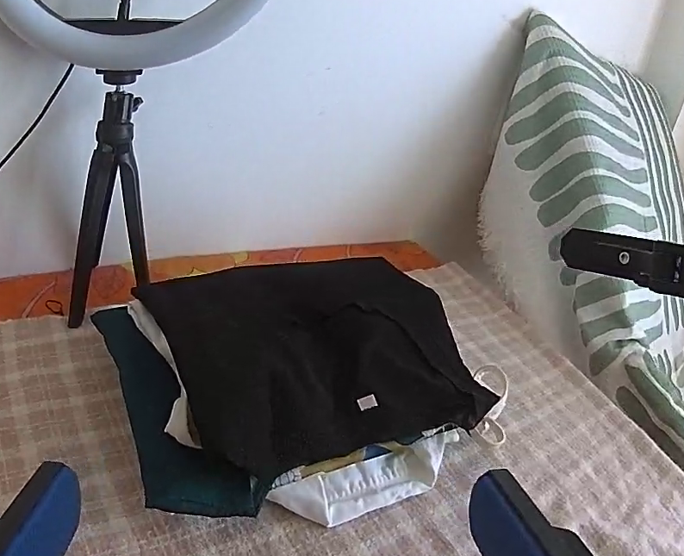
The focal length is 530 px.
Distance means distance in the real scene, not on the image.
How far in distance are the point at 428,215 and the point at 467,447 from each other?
1.470 feet

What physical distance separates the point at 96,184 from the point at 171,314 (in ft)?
0.445

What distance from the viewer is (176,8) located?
406mm

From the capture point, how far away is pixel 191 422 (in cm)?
29.4

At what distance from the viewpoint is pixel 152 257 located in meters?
0.557

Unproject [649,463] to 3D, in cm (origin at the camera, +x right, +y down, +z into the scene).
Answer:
(35.8, 19.8, 50.3)

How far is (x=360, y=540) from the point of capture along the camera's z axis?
329mm

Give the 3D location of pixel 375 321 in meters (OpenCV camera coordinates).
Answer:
(0.026, 0.034, 0.418)

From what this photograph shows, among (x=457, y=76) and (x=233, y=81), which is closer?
(x=233, y=81)

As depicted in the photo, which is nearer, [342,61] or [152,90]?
[152,90]

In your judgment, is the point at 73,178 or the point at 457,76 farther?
the point at 457,76

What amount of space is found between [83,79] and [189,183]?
0.543 ft

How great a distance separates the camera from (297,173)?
24.29 inches

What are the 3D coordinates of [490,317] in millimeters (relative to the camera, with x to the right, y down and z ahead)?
(192, 49, 664)

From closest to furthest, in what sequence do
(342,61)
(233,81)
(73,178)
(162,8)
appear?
(162,8) → (73,178) → (233,81) → (342,61)

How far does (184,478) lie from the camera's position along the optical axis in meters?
0.283

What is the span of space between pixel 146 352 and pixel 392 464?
197 mm

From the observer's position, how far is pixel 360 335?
402mm

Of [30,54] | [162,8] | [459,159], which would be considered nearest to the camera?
[30,54]

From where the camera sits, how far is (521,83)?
27.54 inches

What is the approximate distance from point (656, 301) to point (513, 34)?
1.650ft

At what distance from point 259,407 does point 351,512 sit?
0.102 metres

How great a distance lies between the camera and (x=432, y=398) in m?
0.386
